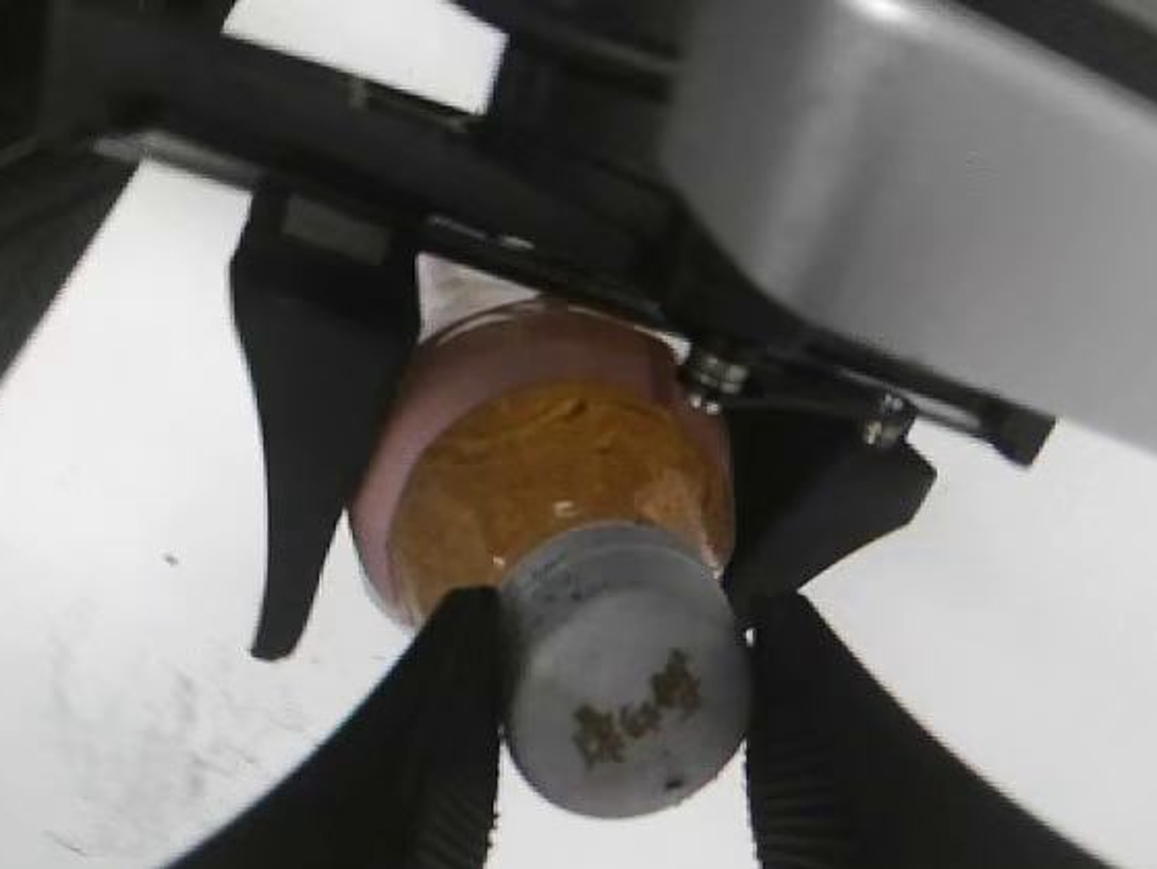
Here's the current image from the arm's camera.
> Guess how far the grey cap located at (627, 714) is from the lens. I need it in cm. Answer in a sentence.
The grey cap located at (627, 714) has a depth from the camera of 10.8 centimeters.
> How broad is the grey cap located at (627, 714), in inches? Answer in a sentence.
The true width of the grey cap located at (627, 714) is 1.0 inches.
